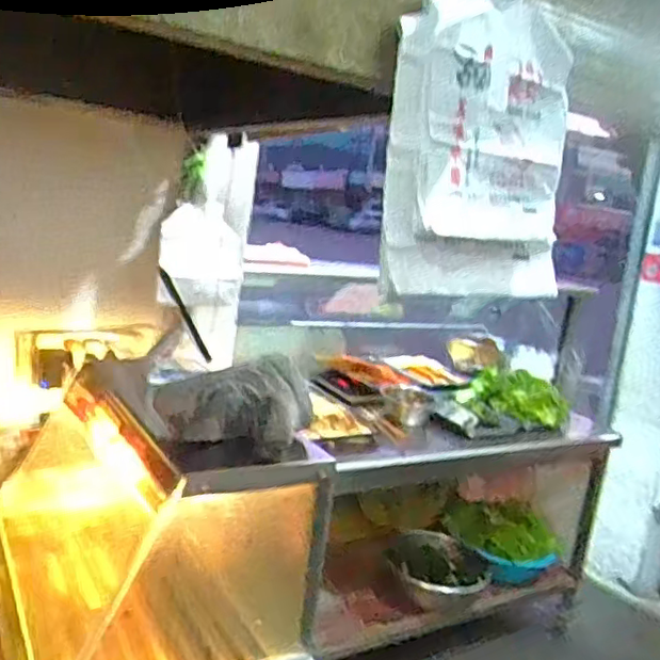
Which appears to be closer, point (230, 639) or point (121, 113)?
point (230, 639)

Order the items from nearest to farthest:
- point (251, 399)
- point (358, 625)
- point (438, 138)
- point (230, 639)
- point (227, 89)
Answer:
point (438, 138) → point (251, 399) → point (230, 639) → point (227, 89) → point (358, 625)

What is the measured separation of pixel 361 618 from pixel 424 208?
184.4cm

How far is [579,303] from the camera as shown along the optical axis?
265.1cm

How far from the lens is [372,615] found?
2195mm

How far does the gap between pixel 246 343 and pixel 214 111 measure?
4.217ft

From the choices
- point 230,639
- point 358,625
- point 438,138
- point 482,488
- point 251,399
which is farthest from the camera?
point 482,488

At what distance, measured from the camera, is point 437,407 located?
2.397 metres

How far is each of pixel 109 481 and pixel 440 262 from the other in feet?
2.520

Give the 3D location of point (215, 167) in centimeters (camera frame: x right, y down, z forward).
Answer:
(-25.9, -36.9, 151.3)

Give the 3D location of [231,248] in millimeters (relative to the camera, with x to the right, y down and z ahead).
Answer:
(-234, -193, 1592)

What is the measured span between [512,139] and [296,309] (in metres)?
1.940

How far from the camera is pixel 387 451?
2.231 m

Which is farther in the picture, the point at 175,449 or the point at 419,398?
the point at 419,398

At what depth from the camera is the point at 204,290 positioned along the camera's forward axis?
5.129 feet

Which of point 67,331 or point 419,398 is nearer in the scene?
point 67,331

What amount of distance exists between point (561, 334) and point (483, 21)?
2300 mm

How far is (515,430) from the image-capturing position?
2532mm

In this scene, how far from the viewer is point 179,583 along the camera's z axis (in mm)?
1039

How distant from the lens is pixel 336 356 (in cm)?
270.1

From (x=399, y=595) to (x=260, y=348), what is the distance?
102.9 centimetres

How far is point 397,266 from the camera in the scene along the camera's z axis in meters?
0.662

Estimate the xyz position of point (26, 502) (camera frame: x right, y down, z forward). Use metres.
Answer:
(-0.537, 0.305, 1.183)
